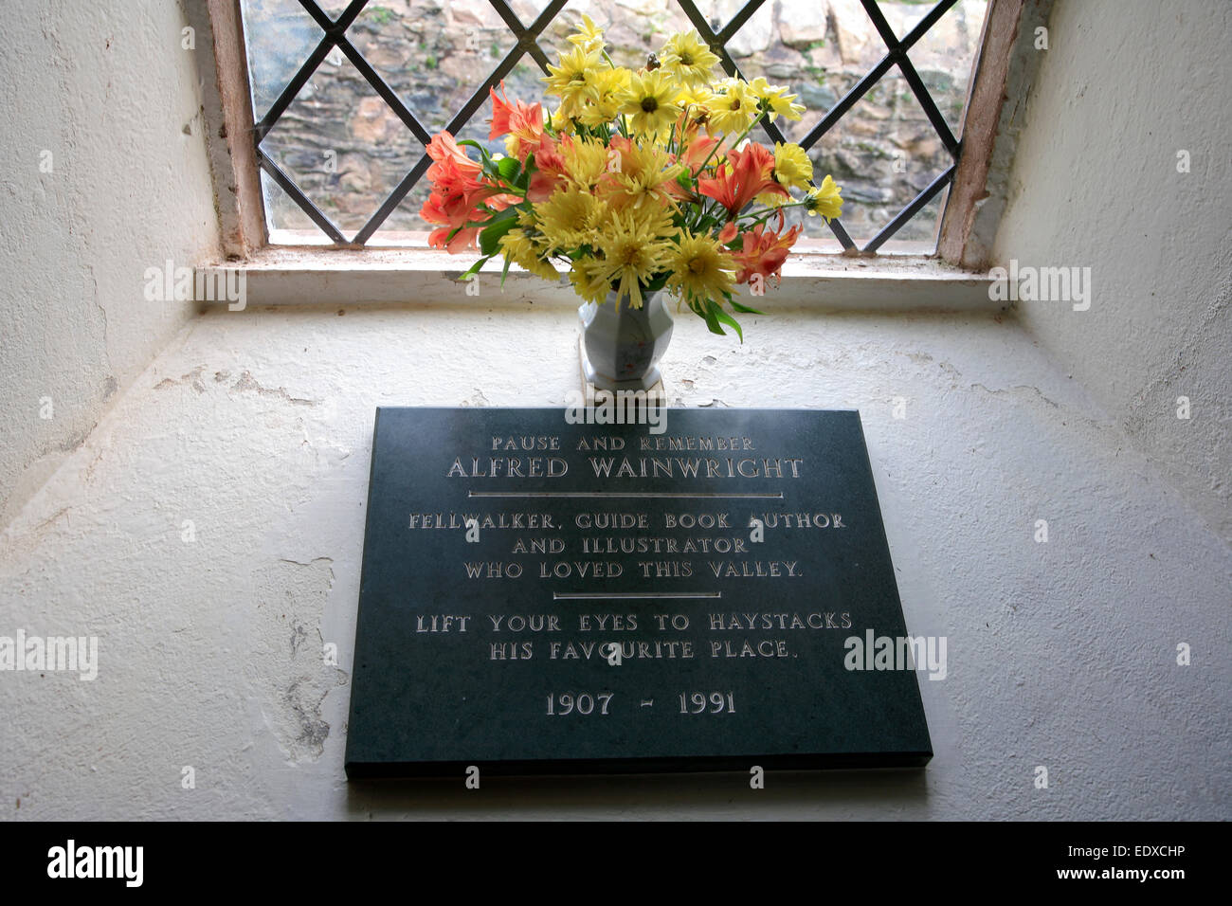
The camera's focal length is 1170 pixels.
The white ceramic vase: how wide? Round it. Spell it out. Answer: Eight centimetres
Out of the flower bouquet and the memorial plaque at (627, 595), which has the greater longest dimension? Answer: The memorial plaque
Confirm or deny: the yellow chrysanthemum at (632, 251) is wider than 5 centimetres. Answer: Yep
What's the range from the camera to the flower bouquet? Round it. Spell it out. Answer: Eighty-nine centimetres
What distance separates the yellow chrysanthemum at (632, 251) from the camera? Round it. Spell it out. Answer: Eighty-nine centimetres
